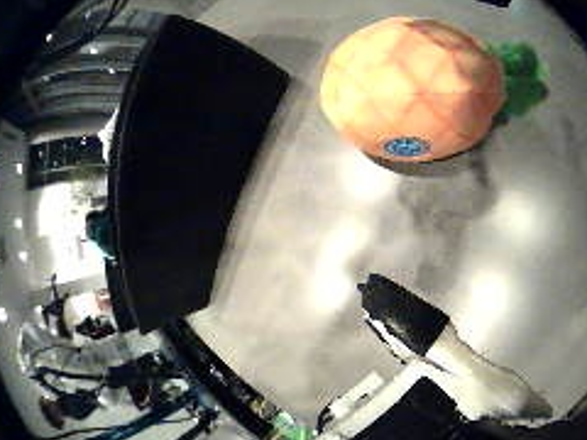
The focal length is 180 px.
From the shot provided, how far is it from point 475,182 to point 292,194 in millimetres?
158

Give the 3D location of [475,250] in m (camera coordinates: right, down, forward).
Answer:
(0.129, 0.017, 0.092)

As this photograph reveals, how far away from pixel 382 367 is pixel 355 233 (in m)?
0.138

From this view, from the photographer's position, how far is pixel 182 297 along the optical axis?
24.4cm

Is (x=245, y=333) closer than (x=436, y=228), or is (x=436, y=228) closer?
(x=436, y=228)

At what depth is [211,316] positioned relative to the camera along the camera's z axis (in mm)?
323

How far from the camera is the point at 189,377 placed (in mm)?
361

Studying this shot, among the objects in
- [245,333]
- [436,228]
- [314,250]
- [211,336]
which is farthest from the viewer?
[211,336]

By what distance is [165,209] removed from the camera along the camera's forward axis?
0.158 m

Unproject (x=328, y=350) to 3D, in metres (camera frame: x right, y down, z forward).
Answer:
(0.037, 0.143, 0.168)

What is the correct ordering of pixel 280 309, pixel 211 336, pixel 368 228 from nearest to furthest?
1. pixel 368 228
2. pixel 280 309
3. pixel 211 336

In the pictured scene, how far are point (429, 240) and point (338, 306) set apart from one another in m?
0.101

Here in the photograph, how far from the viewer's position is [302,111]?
0.173 m

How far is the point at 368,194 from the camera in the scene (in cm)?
14.1

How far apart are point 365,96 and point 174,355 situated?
69.0 centimetres

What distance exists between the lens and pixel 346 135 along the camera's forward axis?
0.348 ft

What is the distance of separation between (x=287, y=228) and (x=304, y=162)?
0.068m

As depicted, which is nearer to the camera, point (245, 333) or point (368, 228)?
point (368, 228)

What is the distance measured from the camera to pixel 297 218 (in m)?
0.183

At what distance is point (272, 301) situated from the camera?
0.213 m

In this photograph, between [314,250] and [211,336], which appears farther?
[211,336]

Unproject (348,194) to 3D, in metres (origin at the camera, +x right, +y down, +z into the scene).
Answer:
(0.046, -0.022, 0.151)

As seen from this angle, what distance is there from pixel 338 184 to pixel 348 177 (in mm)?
11
